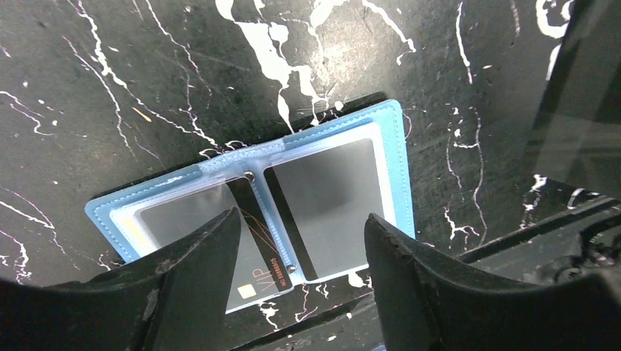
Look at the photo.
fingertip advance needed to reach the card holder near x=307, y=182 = 21 mm
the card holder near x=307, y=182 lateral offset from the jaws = 4 mm right
